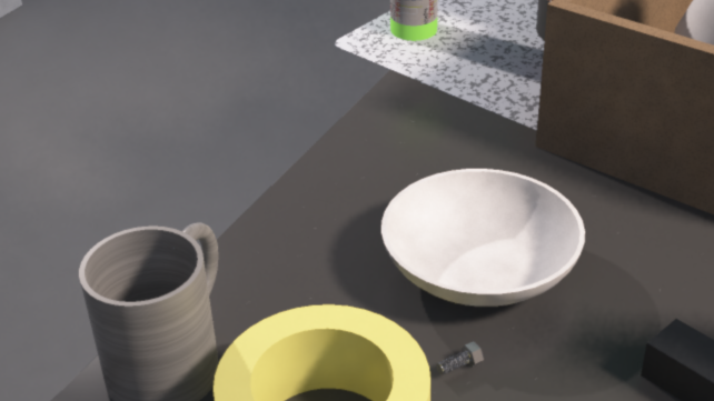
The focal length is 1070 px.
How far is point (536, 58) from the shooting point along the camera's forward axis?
0.93 metres

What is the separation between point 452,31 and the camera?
0.97 meters

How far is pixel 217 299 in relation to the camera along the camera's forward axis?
0.69m

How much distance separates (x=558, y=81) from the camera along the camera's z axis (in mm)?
778

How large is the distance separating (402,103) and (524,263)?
22.2cm

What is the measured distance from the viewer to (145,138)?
2.23 metres

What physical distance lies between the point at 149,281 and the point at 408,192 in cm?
18.9

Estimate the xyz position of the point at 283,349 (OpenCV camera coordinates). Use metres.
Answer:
(-0.041, 0.083, 0.599)

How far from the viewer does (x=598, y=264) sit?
71.0 cm

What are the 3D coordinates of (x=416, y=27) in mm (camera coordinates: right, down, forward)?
(53, -154, 955)

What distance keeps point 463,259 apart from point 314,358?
0.481ft

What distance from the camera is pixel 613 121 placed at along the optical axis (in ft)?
2.51

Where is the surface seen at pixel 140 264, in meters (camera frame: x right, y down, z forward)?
(-0.127, 0.038, 0.630)

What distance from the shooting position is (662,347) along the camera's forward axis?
0.61 m

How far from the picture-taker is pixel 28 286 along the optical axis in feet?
6.10
